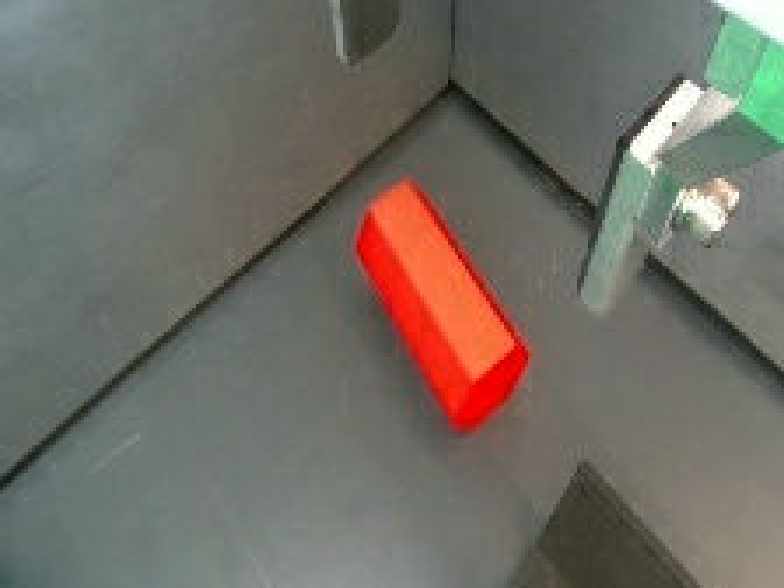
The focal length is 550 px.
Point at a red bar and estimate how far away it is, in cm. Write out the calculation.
Pixel: (460, 337)
Opposite edges: (399, 329), (478, 278)
Apparent size = √((478 - 399)² + (329 - 278)²) = 94 px
Real size ≈ 4.7 cm
Distance = focal length · real size / apparent size = 550 · 4.7 / 94 = 27.5 cm
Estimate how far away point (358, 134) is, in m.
0.370
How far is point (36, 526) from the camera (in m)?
0.274
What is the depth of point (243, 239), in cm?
33.6
